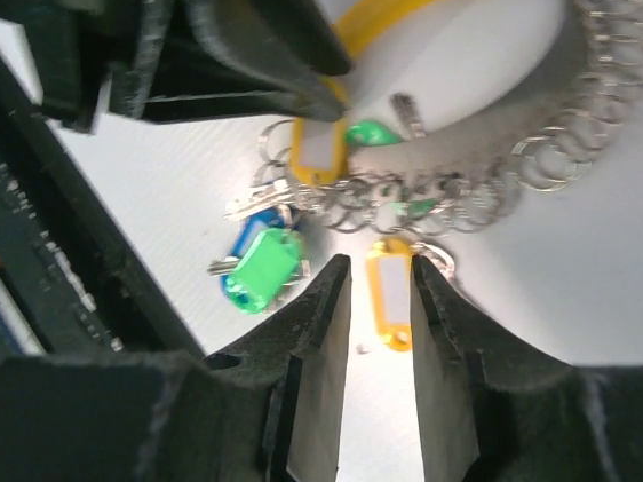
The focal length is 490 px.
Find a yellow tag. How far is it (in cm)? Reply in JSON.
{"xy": [390, 294], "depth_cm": 21.2}
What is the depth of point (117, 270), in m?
0.269
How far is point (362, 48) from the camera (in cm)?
21.3
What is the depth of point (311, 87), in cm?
17.6
